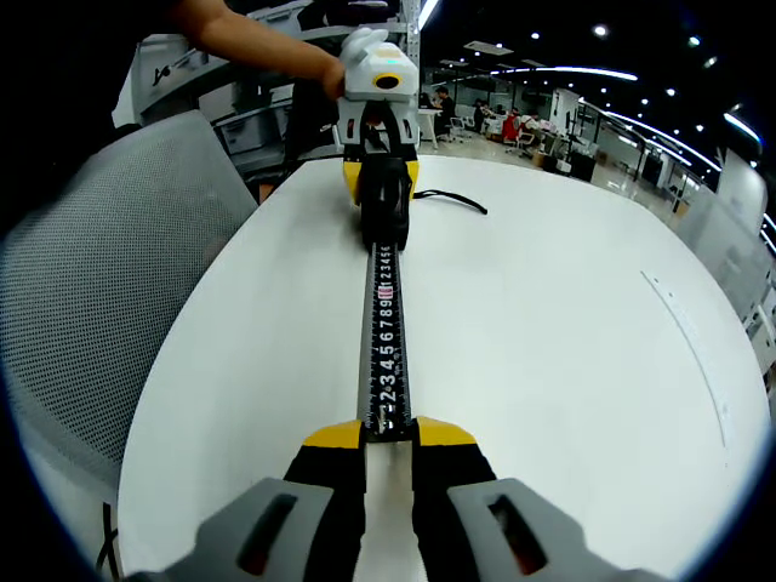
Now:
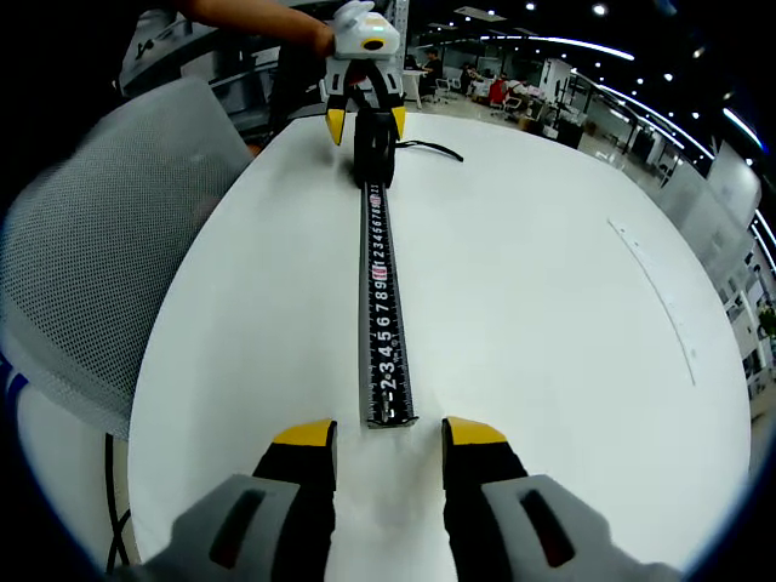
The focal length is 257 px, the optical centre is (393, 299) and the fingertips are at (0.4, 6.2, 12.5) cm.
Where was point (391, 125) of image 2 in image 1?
[402, 172]
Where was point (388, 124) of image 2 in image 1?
[399, 171]
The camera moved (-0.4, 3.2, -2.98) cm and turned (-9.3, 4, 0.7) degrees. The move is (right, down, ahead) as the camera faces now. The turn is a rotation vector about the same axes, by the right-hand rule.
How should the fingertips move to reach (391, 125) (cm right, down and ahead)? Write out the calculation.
In image 1: (402, 172)
Lens distortion: too large to triangulate
Depth by eye: about 22.7 cm
Right of the camera: about -0.2 cm
Down from the camera: about -18.4 cm
Offset = (right, down, depth) - fingertips = (-0.2, -18.4, 22.7) - (0.4, 6.2, 12.5) = (-0.6, -24.6, 10.2) cm
Would closing now pinch that exact spot? no
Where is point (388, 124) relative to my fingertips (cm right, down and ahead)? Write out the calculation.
In image 1: (399, 171)
Lens distortion: too large to triangulate
Depth by eye: about 22.5 cm
Right of the camera: about -0.5 cm
Down from the camera: about -18.4 cm
Offset = (right, down, depth) - fingertips = (-0.5, -18.4, 22.5) - (0.4, 6.2, 12.5) = (-0.9, -24.6, 10.0) cm
Would closing now pinch that exact spot? no
